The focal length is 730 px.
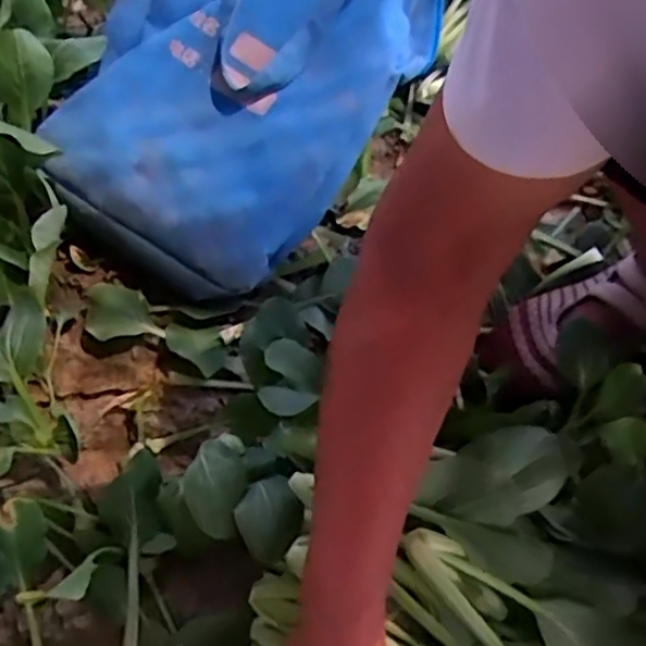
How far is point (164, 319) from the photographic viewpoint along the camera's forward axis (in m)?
0.601

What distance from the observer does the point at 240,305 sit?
1.952 ft

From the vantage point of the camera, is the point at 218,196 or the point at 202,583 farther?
the point at 218,196

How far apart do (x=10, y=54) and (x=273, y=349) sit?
0.985 feet

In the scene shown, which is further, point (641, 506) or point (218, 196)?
point (218, 196)

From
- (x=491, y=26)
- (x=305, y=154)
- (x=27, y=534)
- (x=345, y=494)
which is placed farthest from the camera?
(x=305, y=154)

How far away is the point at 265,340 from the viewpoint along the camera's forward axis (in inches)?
19.84

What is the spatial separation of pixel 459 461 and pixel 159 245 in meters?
0.281

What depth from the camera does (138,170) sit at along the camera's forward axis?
1.878ft

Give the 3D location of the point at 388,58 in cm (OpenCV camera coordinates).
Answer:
(5.1, -20.4, 56.1)

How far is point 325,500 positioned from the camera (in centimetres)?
36.6

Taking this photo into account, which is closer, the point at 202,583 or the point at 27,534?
the point at 27,534

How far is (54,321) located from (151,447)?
13.9 cm

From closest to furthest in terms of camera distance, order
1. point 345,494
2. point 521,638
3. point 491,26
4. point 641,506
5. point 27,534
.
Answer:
1. point 491,26
2. point 345,494
3. point 521,638
4. point 27,534
5. point 641,506

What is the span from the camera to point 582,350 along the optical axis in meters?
0.477

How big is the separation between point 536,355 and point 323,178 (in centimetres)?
21.3

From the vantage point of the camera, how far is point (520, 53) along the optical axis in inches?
10.44

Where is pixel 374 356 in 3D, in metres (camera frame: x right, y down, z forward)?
(0.024, 0.015, 0.338)

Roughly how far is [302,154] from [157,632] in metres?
0.353

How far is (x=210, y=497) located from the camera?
1.384ft

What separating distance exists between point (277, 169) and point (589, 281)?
26.9 centimetres

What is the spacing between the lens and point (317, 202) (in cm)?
57.2

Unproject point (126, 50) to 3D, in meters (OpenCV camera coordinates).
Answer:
(-0.164, -0.228, 0.600)
